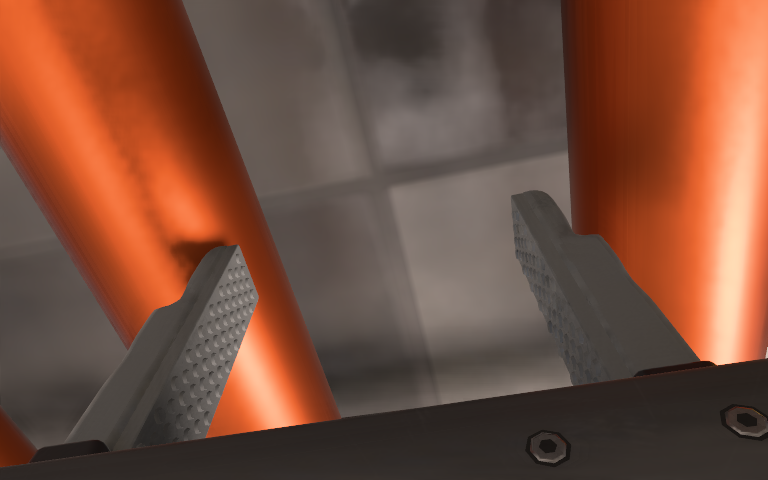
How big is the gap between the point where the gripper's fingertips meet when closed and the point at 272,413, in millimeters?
76

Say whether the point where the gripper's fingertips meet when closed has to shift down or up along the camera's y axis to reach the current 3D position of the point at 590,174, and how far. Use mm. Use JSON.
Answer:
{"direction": "up", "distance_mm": 21}

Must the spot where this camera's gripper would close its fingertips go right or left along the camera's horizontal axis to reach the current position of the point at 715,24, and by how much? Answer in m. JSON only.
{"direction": "right", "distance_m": 0.072}

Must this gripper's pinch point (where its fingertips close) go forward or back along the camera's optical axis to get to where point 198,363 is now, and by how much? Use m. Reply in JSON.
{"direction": "back", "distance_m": 0.037}

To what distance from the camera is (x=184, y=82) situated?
5.45 inches

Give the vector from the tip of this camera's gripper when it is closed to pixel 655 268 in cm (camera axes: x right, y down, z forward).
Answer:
(7.8, 0.5, -0.9)

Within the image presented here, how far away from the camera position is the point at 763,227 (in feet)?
0.44

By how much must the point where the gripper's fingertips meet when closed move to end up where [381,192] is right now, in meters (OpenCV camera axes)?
(0.001, -0.026, 0.104)

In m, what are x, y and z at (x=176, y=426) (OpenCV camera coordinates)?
(-0.041, 0.037, 0.102)

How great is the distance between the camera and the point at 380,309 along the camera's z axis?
0.29 metres

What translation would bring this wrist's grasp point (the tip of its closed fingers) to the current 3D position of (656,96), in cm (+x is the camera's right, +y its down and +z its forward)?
(6.6, -3.6, -3.2)

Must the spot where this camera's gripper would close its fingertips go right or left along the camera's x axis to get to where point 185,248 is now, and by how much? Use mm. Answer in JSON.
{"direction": "left", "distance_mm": 55}

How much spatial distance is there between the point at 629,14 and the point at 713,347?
99mm

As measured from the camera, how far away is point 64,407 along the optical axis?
1.130 feet

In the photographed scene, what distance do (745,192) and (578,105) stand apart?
0.151 ft

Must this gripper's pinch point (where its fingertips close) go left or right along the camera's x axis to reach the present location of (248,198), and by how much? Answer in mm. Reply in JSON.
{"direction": "left", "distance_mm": 42}

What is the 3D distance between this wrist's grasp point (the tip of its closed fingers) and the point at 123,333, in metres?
0.09

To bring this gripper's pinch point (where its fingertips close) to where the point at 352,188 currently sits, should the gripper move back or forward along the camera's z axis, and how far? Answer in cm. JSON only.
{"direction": "forward", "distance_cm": 10.4}

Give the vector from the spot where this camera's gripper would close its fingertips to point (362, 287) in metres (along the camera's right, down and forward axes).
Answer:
(-0.010, 0.024, 0.134)

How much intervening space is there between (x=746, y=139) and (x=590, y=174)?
0.121 ft
